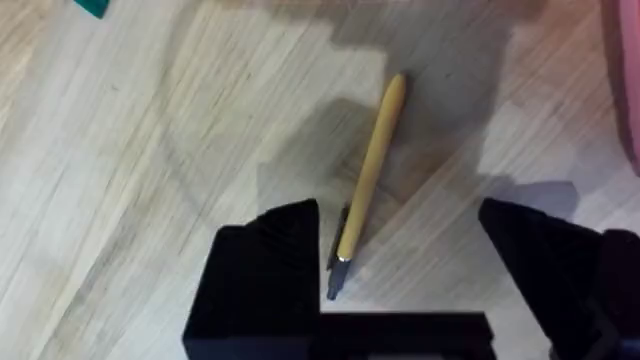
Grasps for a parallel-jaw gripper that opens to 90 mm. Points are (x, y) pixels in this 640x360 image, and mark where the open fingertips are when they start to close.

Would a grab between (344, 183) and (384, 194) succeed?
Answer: Yes

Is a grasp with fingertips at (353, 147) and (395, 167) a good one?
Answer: Yes

